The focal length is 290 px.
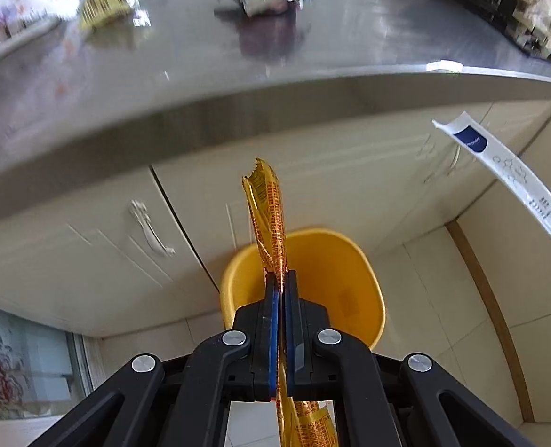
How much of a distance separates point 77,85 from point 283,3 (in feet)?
0.587

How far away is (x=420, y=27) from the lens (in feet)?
0.773

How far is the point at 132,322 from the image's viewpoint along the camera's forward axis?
652 mm

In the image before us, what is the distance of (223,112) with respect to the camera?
175 millimetres

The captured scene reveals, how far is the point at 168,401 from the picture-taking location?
6.4 centimetres

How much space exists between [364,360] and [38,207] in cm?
27.6

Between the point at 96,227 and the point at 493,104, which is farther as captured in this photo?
the point at 493,104

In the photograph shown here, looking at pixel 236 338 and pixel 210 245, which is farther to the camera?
pixel 210 245

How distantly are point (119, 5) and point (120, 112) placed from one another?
6.62 inches

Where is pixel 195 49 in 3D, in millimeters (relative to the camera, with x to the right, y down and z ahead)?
(-61, -129, 182)

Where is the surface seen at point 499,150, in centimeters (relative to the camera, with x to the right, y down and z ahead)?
(14.4, -4.5, 14.1)

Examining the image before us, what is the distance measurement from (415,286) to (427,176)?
588 millimetres

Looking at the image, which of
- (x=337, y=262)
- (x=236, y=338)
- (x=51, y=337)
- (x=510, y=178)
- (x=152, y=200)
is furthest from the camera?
(x=51, y=337)

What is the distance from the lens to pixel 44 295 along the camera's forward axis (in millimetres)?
354

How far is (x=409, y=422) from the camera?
0.173ft

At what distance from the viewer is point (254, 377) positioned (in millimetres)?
69

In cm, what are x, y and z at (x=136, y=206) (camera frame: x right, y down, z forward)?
(-13.4, -1.5, 25.6)

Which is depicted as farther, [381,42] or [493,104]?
[493,104]

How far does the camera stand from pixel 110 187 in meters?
0.221

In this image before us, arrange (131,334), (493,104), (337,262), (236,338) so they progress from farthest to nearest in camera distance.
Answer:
(131,334), (337,262), (493,104), (236,338)

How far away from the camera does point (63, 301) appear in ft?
1.295

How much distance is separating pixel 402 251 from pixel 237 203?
80.1 cm

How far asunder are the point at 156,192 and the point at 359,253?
0.300 meters
